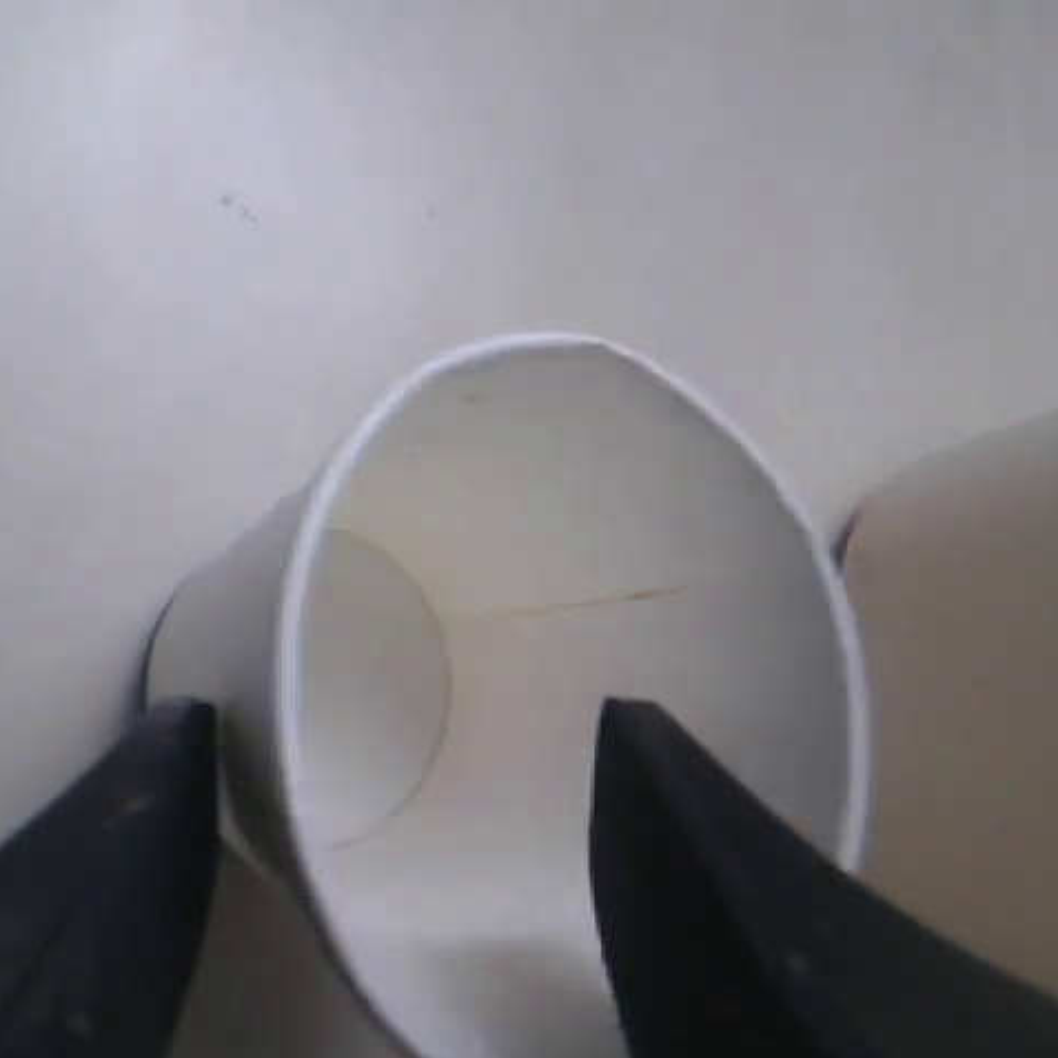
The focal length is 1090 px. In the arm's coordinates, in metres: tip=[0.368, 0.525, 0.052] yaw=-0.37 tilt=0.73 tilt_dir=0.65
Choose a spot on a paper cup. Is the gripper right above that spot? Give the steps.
Paper cup: pixel (542, 533)
Going straight down, the gripper lands at: (240, 773)
Error right in the image ≈ 0.031 m
Error up in the image ≈ 0.034 m
Image right, in the arm's axes = (cos(yaw), sin(yaw)) = (cos(-0.37), sin(-0.37)) = (0.932, -0.362)
Image up, in the arm's axes = (-sin(yaw), cos(yaw)) = (0.362, 0.932)
Move = error right × image right + error up × image up = 0.031 × (0.932, -0.362) + 0.034 × (0.362, 0.932) = (0.041, 0.020) m
New position = tip + move = (0.368, 0.525) + (0.041, 0.020) = (0.409, 0.545) m
Length of the move = √(0.041² + 0.020²) = 0.046 m
Lined up (within 0.02 m)? 0.046 ≥ 0.02, so no
